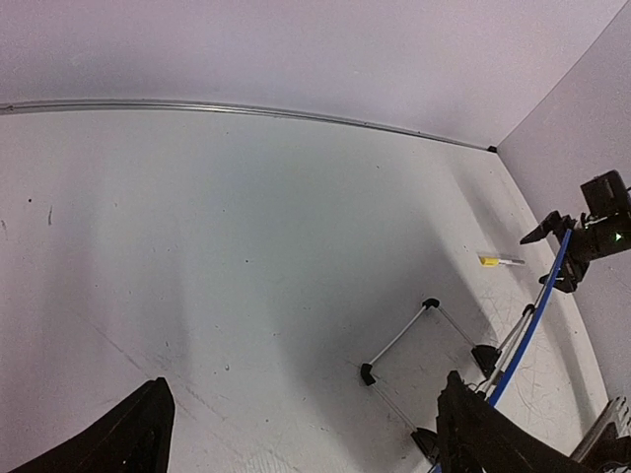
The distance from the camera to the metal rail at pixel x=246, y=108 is 529 mm.
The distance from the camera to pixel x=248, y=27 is 417 mm.
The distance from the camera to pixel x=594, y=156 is 575 mm.
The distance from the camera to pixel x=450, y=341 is 412 mm.
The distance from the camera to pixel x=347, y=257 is 426 mm.
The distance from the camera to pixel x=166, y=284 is 323 mm.
